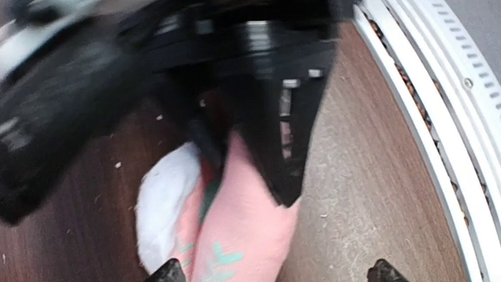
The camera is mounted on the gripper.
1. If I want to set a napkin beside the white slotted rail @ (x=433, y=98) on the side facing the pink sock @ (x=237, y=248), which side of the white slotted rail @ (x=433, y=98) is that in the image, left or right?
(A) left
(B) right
A
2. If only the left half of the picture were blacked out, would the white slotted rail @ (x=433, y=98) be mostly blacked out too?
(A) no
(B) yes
A
